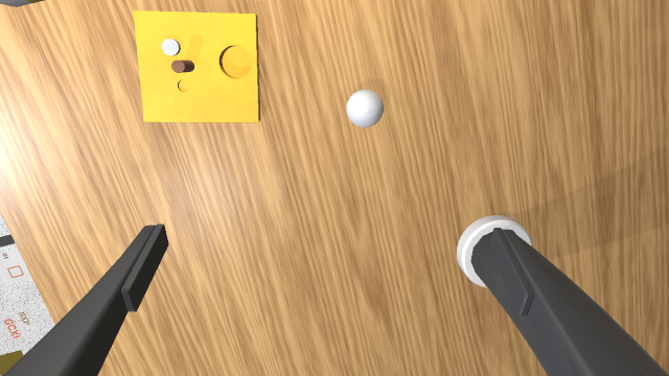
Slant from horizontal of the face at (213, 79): 0°
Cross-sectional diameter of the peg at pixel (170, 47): 1.6 centimetres
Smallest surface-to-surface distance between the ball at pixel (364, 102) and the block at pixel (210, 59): 9.2 centimetres
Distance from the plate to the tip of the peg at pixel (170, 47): 0.8 centimetres
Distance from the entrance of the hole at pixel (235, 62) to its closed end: 2.2 centimetres
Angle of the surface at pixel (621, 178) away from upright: 90°
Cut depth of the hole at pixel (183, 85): 0.6 centimetres
